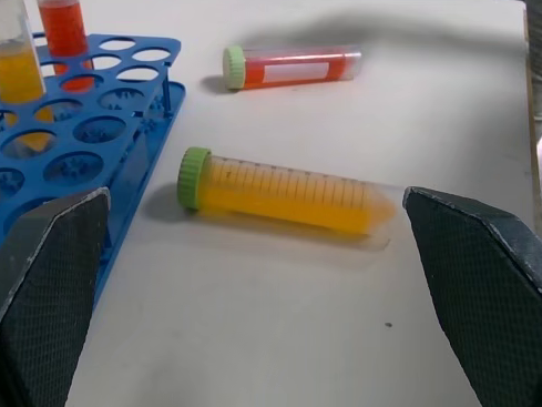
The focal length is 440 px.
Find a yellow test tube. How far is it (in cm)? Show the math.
Position in the image: (345, 206)
Edges: (178, 174), (391, 217)
Apparent size = √((391 - 178)² + (217 - 174)²) = 217 px
True size ≈ 11.1 cm
Distance from the camera = focal length × true size / apparent size = 440 × 11.1 / 217 = 22.5 cm
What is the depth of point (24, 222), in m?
0.07
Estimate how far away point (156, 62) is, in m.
0.30
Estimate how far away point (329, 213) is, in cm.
21.7
